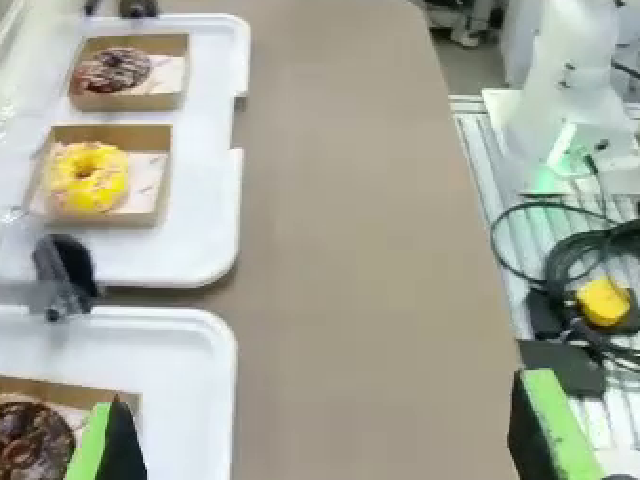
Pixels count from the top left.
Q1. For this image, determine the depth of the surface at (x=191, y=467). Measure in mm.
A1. 505

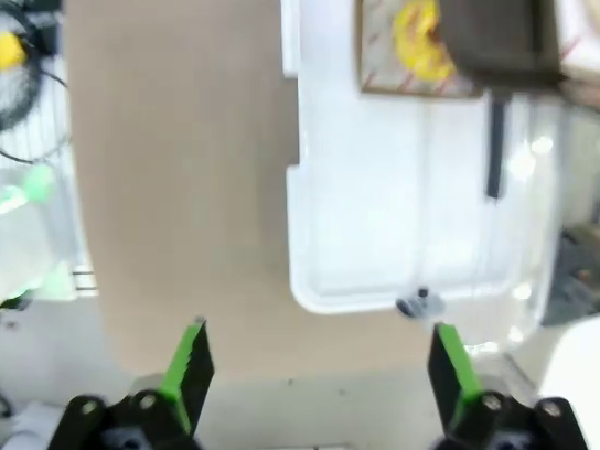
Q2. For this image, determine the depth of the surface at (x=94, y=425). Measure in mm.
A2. 81

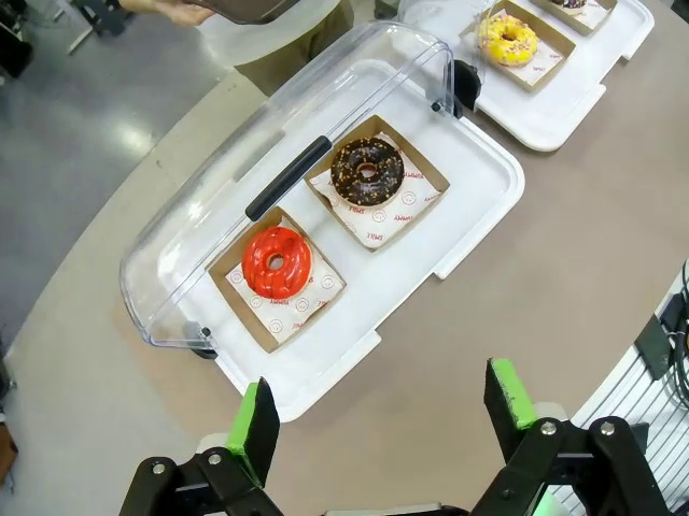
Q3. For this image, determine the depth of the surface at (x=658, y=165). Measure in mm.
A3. 431

